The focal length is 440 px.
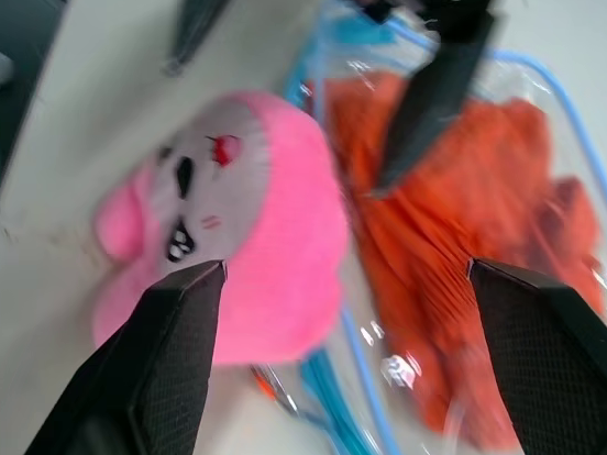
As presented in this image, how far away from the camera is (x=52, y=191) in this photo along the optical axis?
0.620 ft

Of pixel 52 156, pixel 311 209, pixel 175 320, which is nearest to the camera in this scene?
pixel 175 320

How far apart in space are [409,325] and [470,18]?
129 mm

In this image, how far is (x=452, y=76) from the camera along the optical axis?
136 millimetres

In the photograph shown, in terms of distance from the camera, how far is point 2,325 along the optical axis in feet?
0.52

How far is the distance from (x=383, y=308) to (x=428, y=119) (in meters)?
0.10

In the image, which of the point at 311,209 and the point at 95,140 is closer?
the point at 311,209

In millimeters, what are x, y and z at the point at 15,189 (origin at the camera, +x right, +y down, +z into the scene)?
(-121, -16, 183)

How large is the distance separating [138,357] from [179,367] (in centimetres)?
1.2

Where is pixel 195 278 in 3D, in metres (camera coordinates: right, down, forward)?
(-0.021, 0.010, 0.084)

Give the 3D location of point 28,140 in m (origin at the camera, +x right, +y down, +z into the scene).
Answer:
(-0.123, -0.039, 0.195)

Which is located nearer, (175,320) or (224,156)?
(175,320)

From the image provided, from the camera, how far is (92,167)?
0.20 meters

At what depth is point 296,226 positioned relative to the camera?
0.13 m

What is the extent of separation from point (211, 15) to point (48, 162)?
11.9 centimetres

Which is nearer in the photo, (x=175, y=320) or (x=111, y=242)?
(x=175, y=320)

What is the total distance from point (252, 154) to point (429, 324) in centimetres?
11.9

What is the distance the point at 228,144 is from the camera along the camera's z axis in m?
0.14

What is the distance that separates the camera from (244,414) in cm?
18.2

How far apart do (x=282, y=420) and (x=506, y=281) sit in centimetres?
13.4

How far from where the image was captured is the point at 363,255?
0.21m

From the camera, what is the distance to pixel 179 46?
12.4 centimetres

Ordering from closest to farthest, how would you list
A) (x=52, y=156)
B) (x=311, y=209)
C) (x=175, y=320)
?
(x=175, y=320)
(x=311, y=209)
(x=52, y=156)
